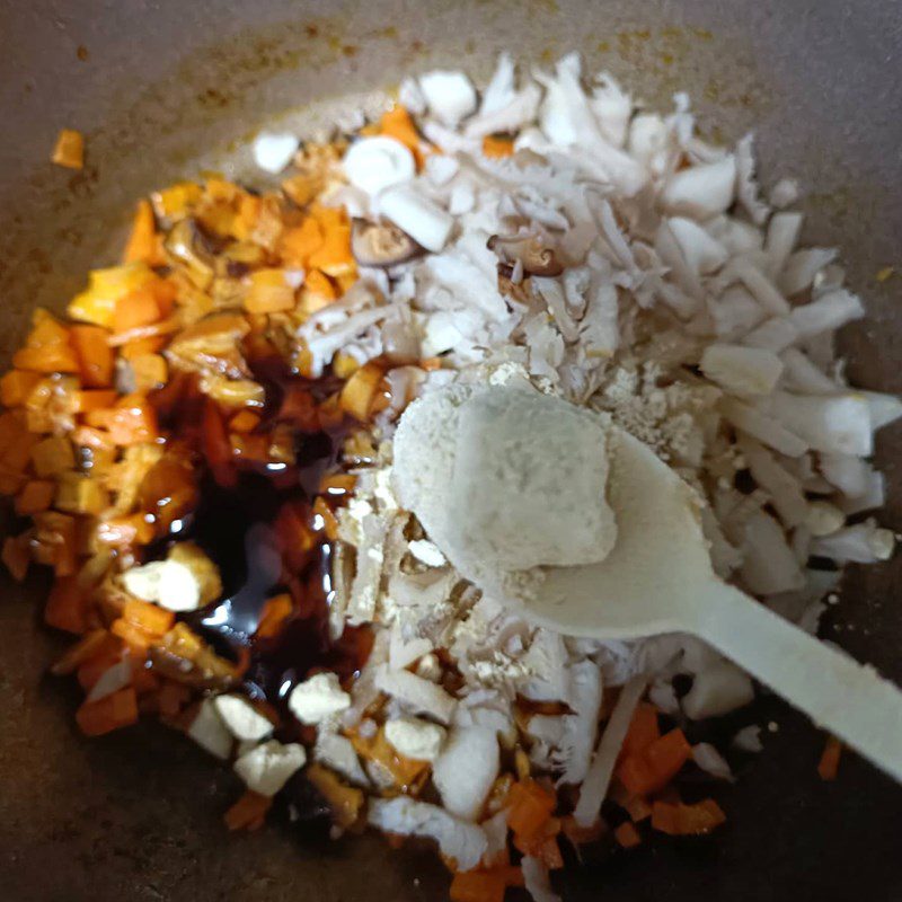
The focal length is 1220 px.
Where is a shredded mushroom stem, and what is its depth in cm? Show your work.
Position in the image: (608, 753)
Edges: (580, 825), (638, 674)
Span in pixels = √((638 − 580)² + (825 − 674)²) = 162 px
Real span ≈ 3.1 cm
Depth = focal length × real span / span in pixels = 1220 × 3.1 / 162 = 23.3 cm
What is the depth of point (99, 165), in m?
0.270
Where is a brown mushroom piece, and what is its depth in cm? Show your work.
Position in the image: (381, 244)
Edges: (351, 237), (422, 251)
Span in pixels = √((422 − 351)² + (251 − 237)²) = 72 px
Real span ≈ 1.6 cm
Depth = focal length × real span / span in pixels = 1220 × 1.6 / 72 = 27.1 cm
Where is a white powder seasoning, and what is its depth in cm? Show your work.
Position in the image: (505, 478)
Edges: (397, 431), (616, 525)
Span in pixels = √((616 − 397)² + (525 − 431)²) = 238 px
Real span ≈ 3.8 cm
Depth = focal length × real span / span in pixels = 1220 × 3.8 / 238 = 19.5 cm
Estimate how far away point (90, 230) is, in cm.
27.2
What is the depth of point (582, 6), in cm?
26.2
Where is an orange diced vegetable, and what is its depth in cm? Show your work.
Position in the image: (109, 291)
Edges: (71, 317), (147, 265)
Span in pixels = √((147 − 71)² + (317 − 265)²) = 92 px
Real span ≈ 2.0 cm
Depth = focal length × real span / span in pixels = 1220 × 2.0 / 92 = 26.5 cm
